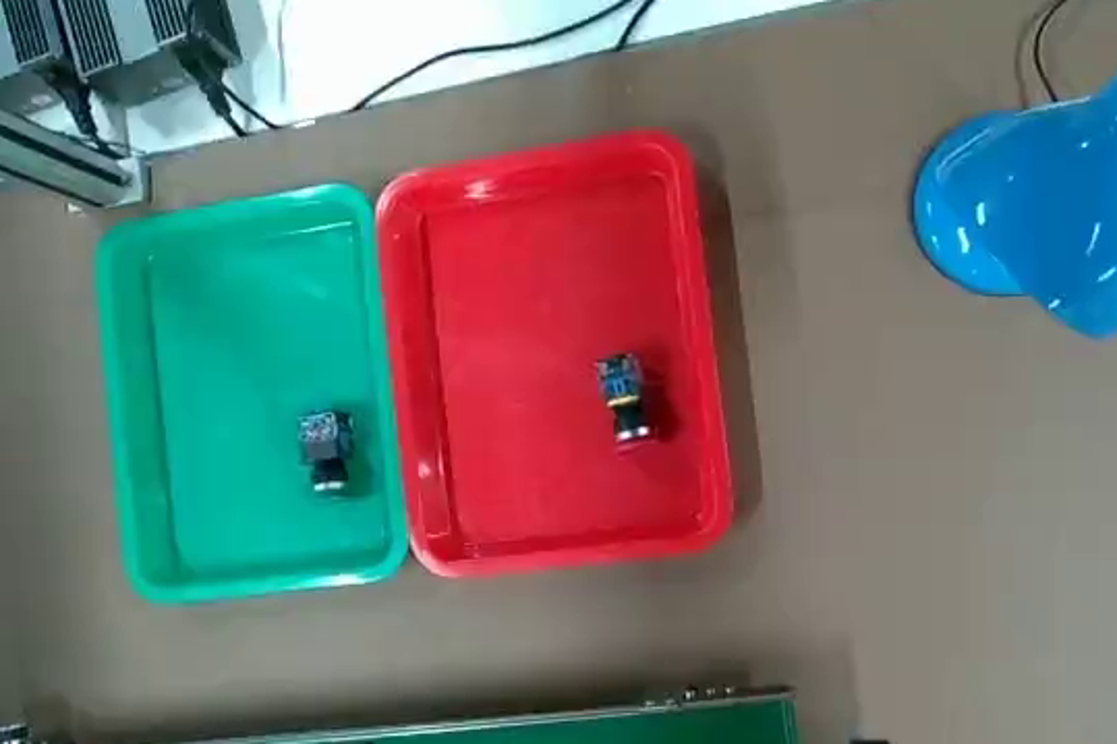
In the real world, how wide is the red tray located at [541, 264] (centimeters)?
25.9 centimeters
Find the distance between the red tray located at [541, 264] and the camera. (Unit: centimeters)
66.6 centimeters
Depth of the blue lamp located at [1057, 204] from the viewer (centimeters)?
32.3 centimeters
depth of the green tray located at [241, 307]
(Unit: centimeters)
70.4 centimeters
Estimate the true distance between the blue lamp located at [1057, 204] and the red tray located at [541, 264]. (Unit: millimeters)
435 millimeters
